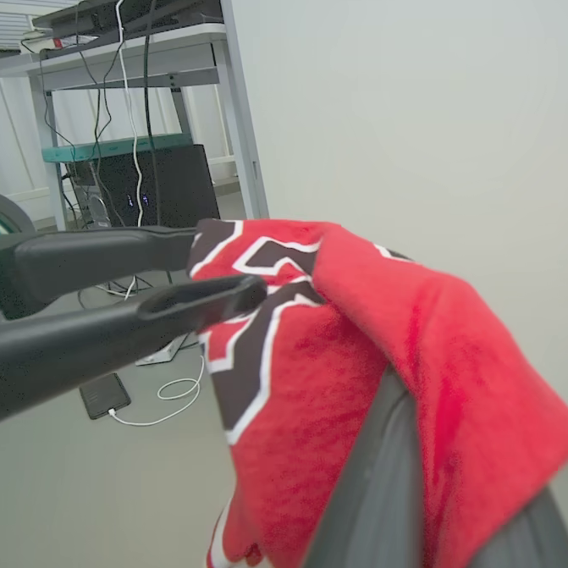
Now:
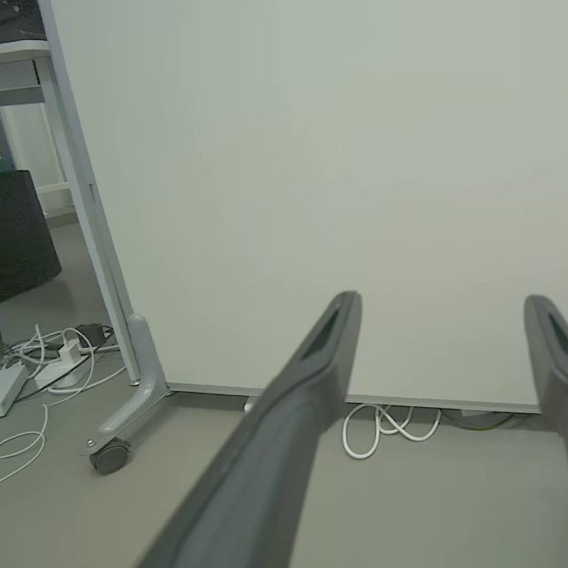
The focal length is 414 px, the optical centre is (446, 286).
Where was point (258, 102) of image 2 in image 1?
[415, 82]
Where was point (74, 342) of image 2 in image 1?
hidden
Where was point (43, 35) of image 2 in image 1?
[221, 19]
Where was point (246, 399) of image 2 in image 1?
hidden
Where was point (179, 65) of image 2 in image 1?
[340, 44]
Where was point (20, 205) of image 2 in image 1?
[195, 175]
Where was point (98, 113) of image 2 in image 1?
[265, 94]
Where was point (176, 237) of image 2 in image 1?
[324, 217]
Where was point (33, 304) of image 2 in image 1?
hidden
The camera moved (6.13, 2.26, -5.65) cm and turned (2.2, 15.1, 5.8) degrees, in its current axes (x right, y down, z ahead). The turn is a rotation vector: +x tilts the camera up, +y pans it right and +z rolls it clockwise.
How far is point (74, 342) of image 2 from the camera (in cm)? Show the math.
Match in image 1: hidden, so can't triangulate
Estimated depth ~ 109.0 cm
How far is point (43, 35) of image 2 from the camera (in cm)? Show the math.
Match in image 1: (221, 19)
Lens distortion: too large to triangulate
Estimated depth ~ 70.3 cm
